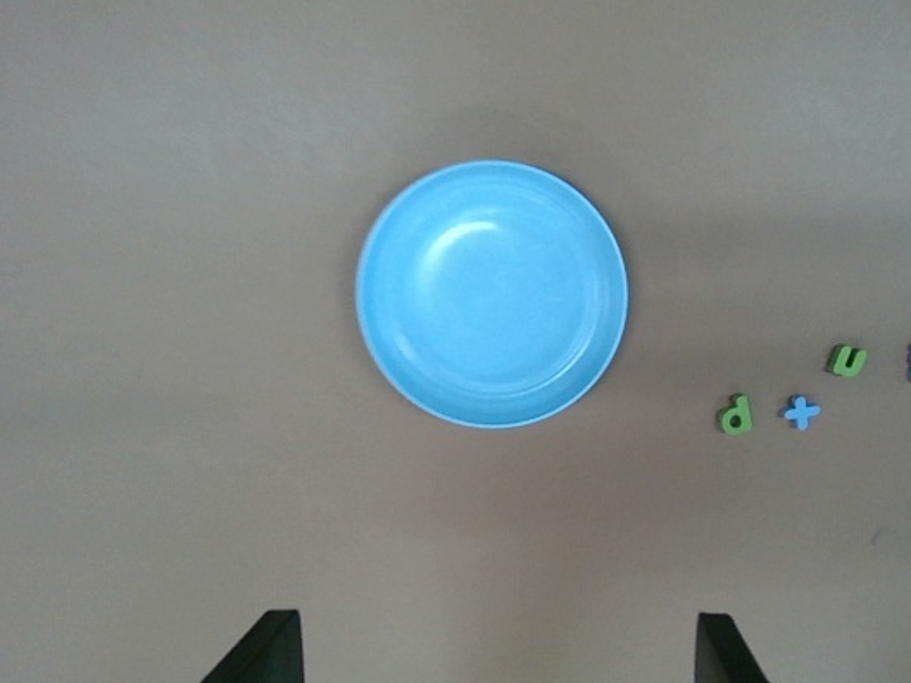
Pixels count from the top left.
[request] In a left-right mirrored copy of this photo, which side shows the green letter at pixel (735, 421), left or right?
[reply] left
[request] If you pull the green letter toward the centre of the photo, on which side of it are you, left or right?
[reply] left
